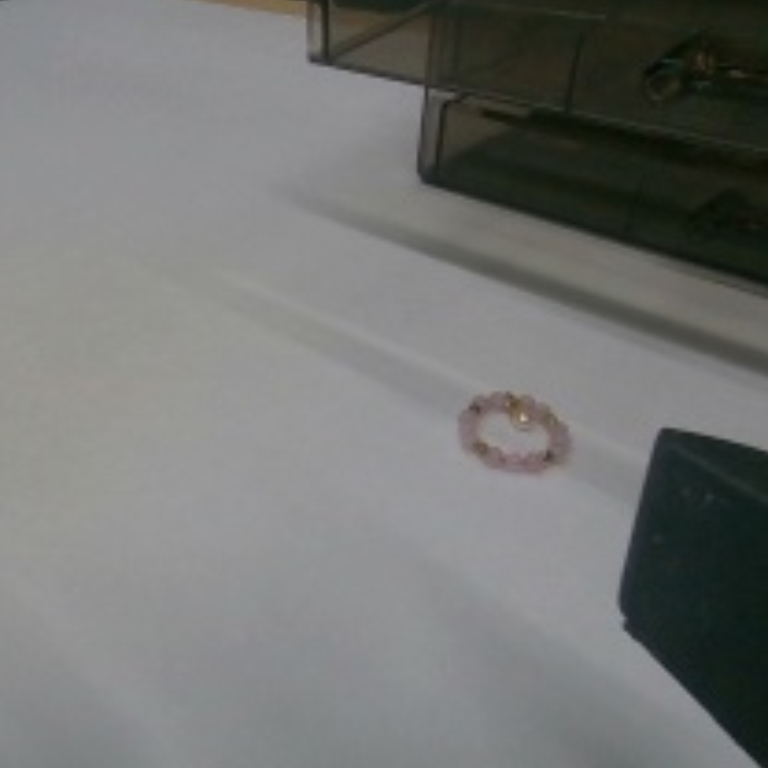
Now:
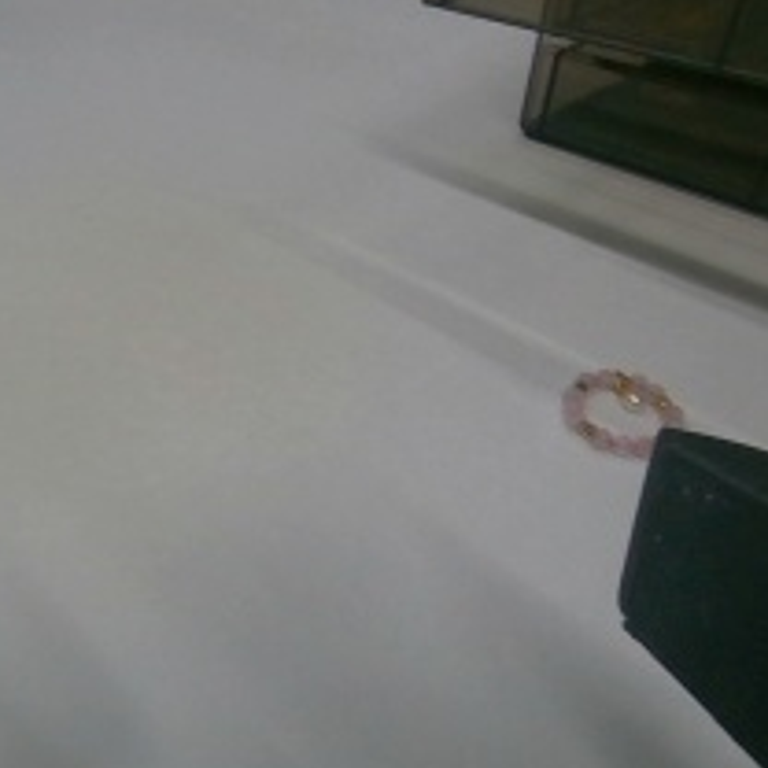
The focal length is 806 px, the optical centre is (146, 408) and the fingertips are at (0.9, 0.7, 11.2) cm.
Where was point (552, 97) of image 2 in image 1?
[442, 146]
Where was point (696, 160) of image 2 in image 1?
[576, 199]
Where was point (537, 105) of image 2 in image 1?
[430, 153]
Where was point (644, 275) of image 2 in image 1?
[532, 304]
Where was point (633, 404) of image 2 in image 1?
[522, 422]
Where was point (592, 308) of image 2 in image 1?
[485, 336]
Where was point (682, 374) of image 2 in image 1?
[566, 393]
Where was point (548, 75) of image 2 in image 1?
[437, 126]
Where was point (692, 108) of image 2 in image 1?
[572, 153]
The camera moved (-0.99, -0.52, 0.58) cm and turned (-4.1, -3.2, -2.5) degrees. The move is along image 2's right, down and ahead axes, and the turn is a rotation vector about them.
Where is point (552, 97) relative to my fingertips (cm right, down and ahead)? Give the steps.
In image 1: (442, 146)
Lens distortion: small
Corrected for the turn = (442, 146) rotated by (4.1, 3.2, 2.5) degrees = (516, 89)
Parallax in x = 516 − 552 = -36 px
Pixels from centre = 516 − 146 = 370 px
Depth = (focal length × move right − pixels from centre × move ahead) / parallax = (806 × (-0.99) − 370 × 0.58) / (-36) = (-797.94 − 214.6) / (-36) = -1012.54 / (-36) = 28.1 cm
Right of the camera ≈ 14.3 cm
Down from the camera ≈ -11.0 cm
From the fingertips = (right, down, depth) − fingertips = (14.3, -11.0, 28.1) − (0.9, 0.7, 11.2) = (13.4, -11.7, 16.9) cm
Between the fingers? no
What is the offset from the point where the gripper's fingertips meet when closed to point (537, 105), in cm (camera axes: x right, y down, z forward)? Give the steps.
In image 1: (430, 153)
Lens distortion: small
Corrected for the turn = (430, 153) rotated by (4.1, 3.2, 2.5) degrees = (503, 96)
Parallax in x = 503 − 537 = -34 px
Pixels from centre = 503 − 146 = 357 px
Depth = (focal length × move right − pixels from centre × move ahead) / parallax = (806 × (-0.99) − 357 × 0.58) / (-34) = (-797.94 − 207.06) / (-34) = -1005 / (-34) = 29.6 cm
Right of the camera ≈ 14.5 cm
Down from the camera ≈ -11.3 cm
From the fingertips = (right, down, depth) − fingertips = (14.5, -11.3, 29.6) − (0.9, 0.7, 11.2) = (13.6, -12.0, 18.4) cm
Between the fingers? no
